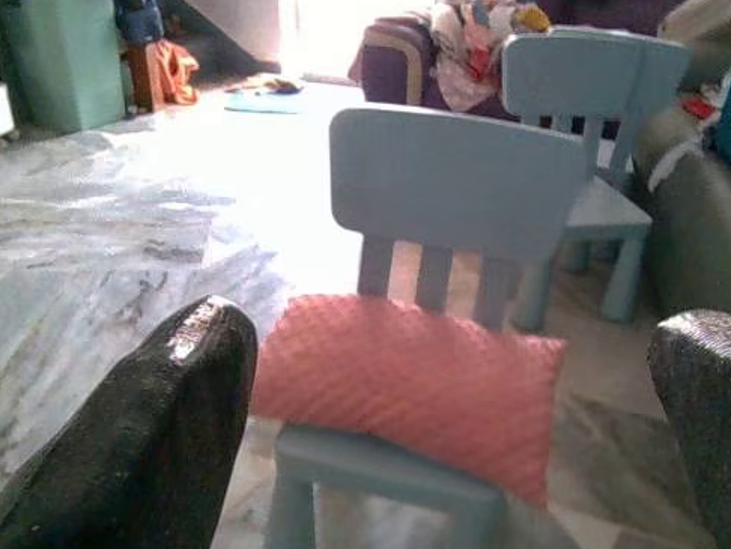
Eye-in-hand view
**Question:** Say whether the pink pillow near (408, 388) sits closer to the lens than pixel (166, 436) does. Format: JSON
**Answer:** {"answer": false}

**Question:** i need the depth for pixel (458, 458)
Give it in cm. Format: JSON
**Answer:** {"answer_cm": 73.0}

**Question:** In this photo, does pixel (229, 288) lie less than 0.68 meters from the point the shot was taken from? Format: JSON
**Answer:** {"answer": false}

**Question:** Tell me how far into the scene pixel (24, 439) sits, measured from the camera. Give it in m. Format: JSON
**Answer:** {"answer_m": 1.164}

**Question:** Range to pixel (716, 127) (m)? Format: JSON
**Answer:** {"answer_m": 1.386}

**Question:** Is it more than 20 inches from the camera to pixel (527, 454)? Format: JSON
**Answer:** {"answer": true}

